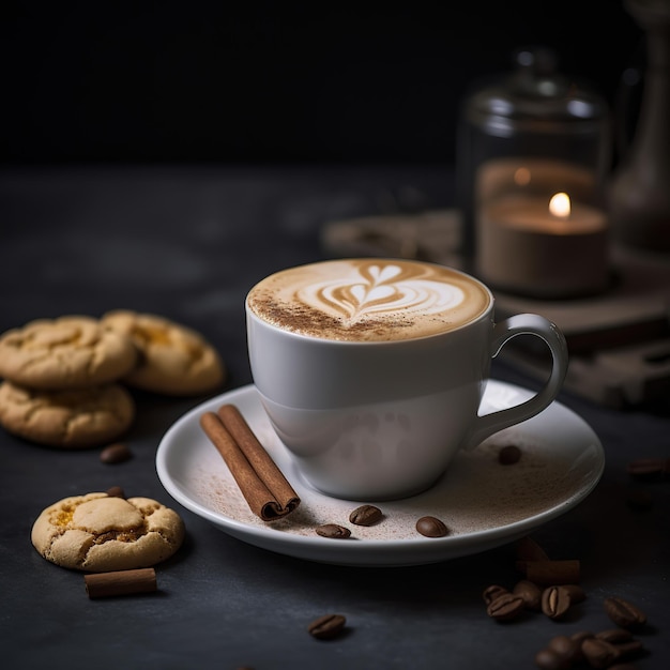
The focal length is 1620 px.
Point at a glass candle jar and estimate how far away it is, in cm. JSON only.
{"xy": [536, 182], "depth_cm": 85.8}
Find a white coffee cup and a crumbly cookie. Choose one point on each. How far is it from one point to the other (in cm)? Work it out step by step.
White coffee cup: pixel (383, 370), depth ~ 56.4 cm
Crumbly cookie: pixel (107, 532), depth ~ 58.8 cm
Gap in the image plane ~ 11.6 cm
Depth gap = 58.8 - 56.4 = 2.4 cm
Distance = sqrt(gap in the image plane**2 + depth gap**2) = sqrt(11.6**2 + 2.4**2) = 11.8 cm
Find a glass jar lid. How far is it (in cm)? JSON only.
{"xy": [535, 100], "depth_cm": 83.5}
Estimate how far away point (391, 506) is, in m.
0.595
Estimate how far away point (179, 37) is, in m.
1.126
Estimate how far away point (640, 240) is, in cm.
90.1
